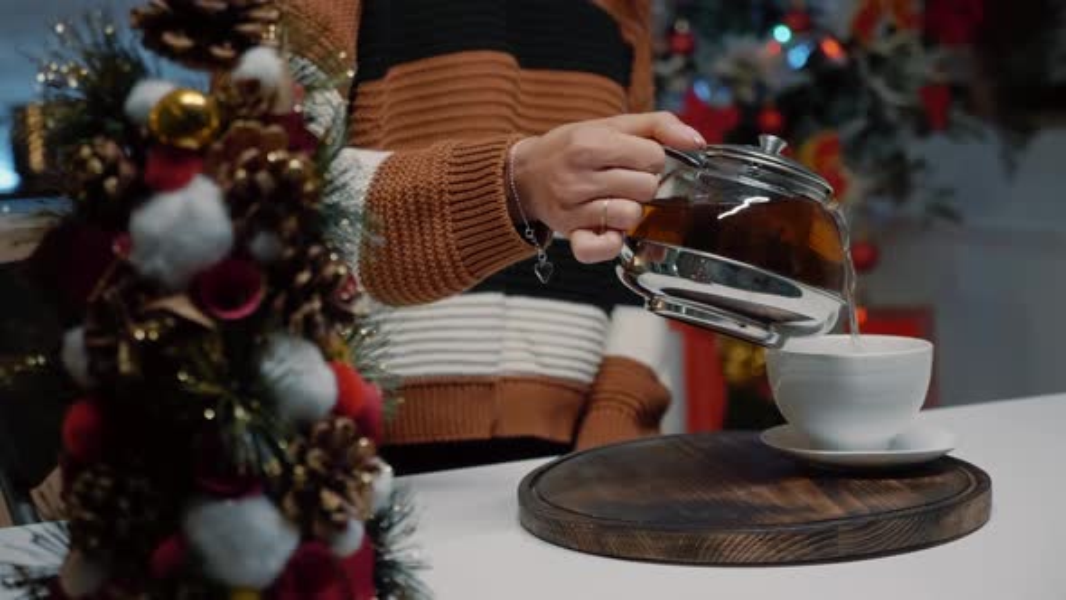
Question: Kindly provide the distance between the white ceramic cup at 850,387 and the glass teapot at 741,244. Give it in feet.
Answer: ~0.5 ft.

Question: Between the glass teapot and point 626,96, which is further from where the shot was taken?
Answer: Point 626,96.

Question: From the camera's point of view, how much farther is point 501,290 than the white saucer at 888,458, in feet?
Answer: ~1.5 ft.

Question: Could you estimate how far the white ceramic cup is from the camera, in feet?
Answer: ~4.6 ft.

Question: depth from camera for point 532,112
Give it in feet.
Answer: ~6.1 ft.

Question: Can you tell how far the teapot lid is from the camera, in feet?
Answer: ~4.4 ft.

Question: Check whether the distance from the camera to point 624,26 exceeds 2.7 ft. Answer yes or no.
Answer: Yes.

